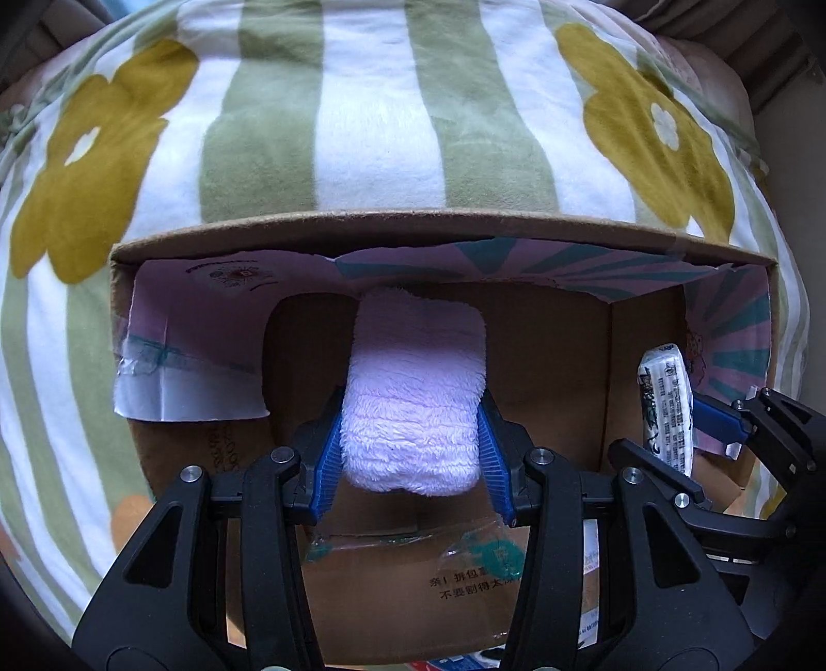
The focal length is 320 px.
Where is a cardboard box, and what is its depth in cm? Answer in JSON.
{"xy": [393, 224], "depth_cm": 6.9}
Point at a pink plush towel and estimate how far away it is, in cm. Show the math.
Location: (416, 393)
Opposite edges: (346, 389), (481, 395)
Size in the image = sqrt((481 - 346)^2 + (395 - 389)^2) = 135 px
Real size: about 4.5 cm
Depth = focal length * real size / size in the image = 320 * 4.5 / 135 = 10.7 cm
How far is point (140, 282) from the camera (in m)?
0.064
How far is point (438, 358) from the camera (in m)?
0.108
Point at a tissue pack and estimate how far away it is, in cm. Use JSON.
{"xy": [666, 408], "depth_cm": 9.9}
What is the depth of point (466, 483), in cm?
9.3
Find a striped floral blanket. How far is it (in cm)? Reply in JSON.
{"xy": [372, 129], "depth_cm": 15.8}
